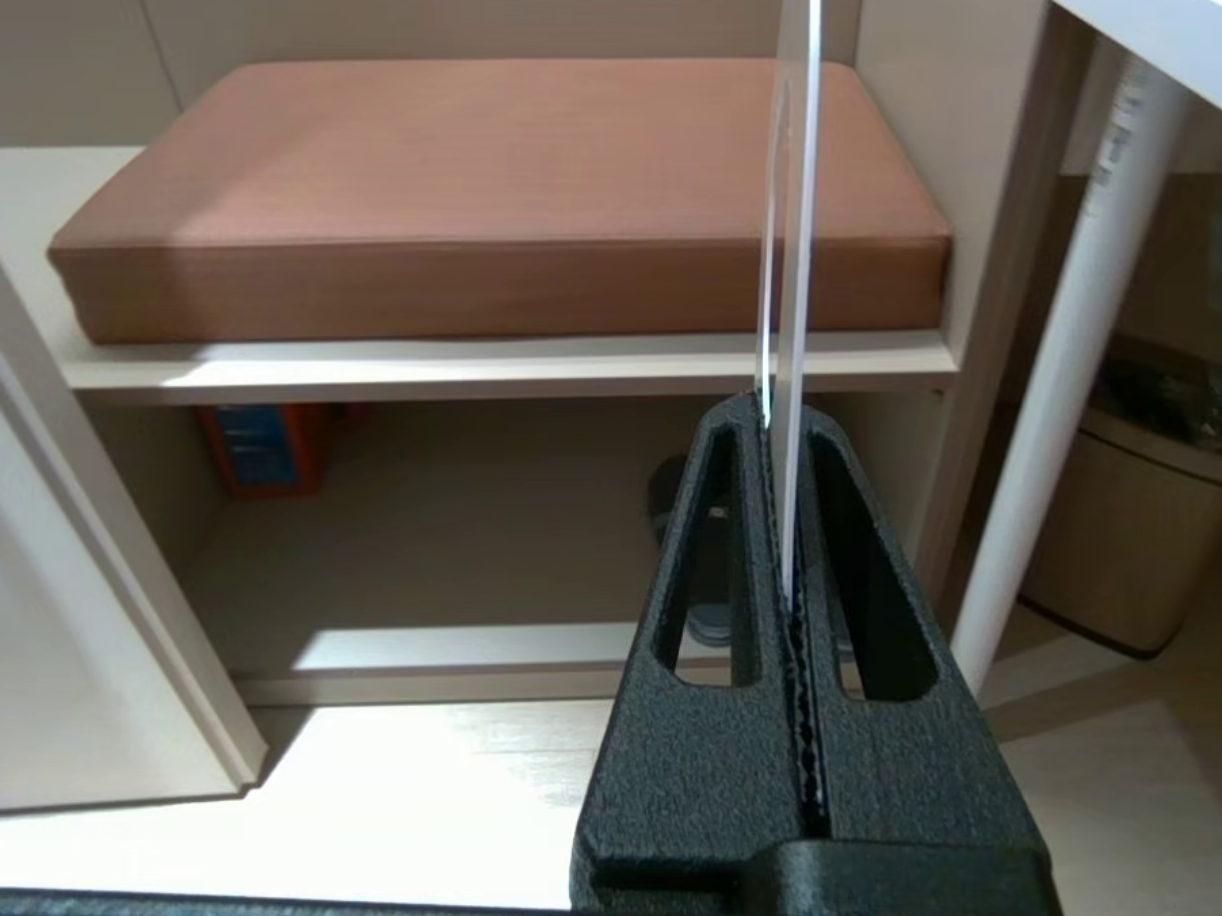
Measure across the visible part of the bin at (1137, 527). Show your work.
Physical span ~ 33.9 cm
Opposite edges: (1095, 639), (1200, 360)
Span in pixels = sqrt((1200 - 1095)**2 + (639 - 360)**2) = 298 px
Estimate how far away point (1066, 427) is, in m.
0.617
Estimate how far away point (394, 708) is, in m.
0.954
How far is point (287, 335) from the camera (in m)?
0.707
